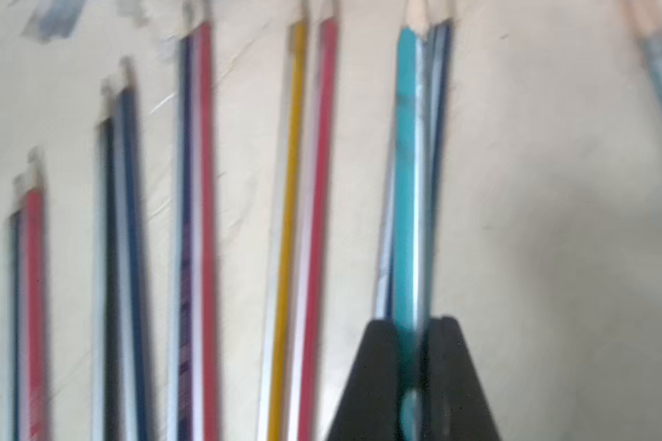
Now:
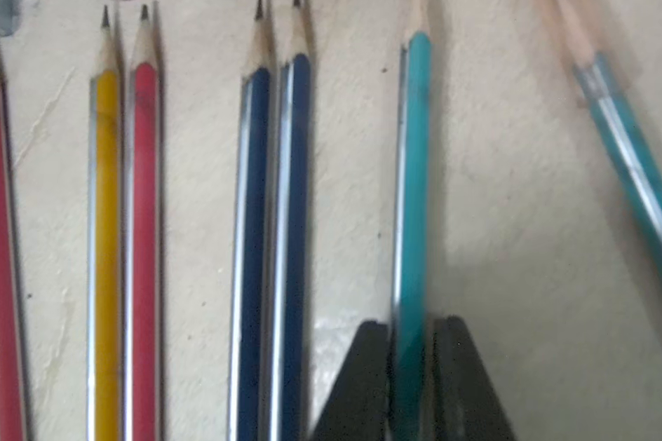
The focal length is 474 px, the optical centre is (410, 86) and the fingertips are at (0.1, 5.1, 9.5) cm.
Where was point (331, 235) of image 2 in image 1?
[459, 142]
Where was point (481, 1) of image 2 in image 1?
out of view
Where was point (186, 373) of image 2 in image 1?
[343, 231]
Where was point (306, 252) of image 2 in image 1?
[439, 152]
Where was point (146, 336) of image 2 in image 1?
[318, 204]
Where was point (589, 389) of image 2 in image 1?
[638, 248]
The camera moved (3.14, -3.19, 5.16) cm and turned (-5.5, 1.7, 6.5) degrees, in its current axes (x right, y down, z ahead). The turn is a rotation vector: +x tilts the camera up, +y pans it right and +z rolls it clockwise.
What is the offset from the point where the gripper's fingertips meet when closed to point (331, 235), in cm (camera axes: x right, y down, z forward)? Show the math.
Match in image 1: (459, 142)
Lens distortion: small
With the camera's turn undone = (459, 142) rotated by (5.5, -1.7, -6.5) degrees = (448, 91)
Shift in y = 91 − 235 = -144 px
Pixels from centre = 91 − 86 = 5 px
Depth = (focal length × move down − pixels from centre × move ahead) / shift = (474 × (-3.19) − 5 × 5.16) / (-144) = (-1512.06 − 25.8) / (-144) = -1537.86 / (-144) = 10.7 cm
Right of the camera ≈ -1.8 cm
Down from the camera ≈ 3.1 cm
Offset = (right, down, depth) − fingertips = (-1.8, 3.1, 10.7) − (0.1, 5.1, 9.5) = (-1.9, -2.0, 1.2) cm
Would the fingertips close on that exact spot? no
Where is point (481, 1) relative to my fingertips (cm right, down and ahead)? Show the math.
Match in image 1: out of view, so can't triangulate
Estimated depth ≈ 10.9 cm
Right of the camera ≈ 1.6 cm
Down from the camera ≈ -1.8 cm
Offset = (right, down, depth) − fingertips = (1.6, -1.8, 10.9) − (0.1, 5.1, 9.5) = (1.5, -6.9, 1.4) cm
Would the fingertips close on that exact spot? no
